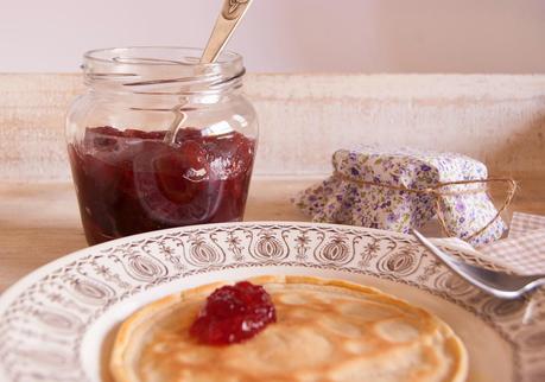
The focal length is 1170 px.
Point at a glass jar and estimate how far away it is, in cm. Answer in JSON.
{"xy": [159, 140], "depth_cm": 53.5}
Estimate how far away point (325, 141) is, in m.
0.740
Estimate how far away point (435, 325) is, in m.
0.464
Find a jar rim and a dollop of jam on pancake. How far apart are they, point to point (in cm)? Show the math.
Jar rim: pixel (162, 70), depth ≈ 55.3 cm
Dollop of jam on pancake: pixel (234, 314), depth ≈ 44.8 cm
Difference in the image plane ≈ 11.1 cm
Depth difference = 55.3 − 44.8 = 10.5 cm
Straight-line distance = √(difference in the image plane² + depth difference²) = √(11.1² + 10.5²) = 15.3 cm
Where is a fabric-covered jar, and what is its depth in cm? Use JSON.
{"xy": [405, 192], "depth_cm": 58.9}
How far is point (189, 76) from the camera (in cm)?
54.9
